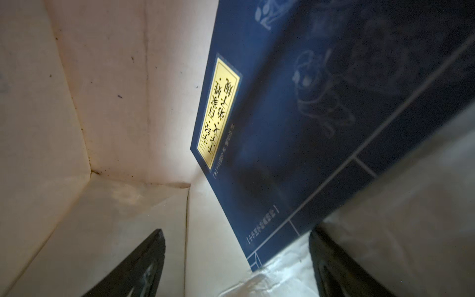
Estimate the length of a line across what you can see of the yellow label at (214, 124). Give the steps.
Physical size: about 7.6 cm
Edge pixels: (205, 161), (229, 66)
Size in pixels = sqrt((229 - 205)^2 + (161 - 66)^2) = 98 px
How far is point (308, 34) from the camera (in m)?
0.07
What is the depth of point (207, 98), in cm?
12.8
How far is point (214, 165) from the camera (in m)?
0.14
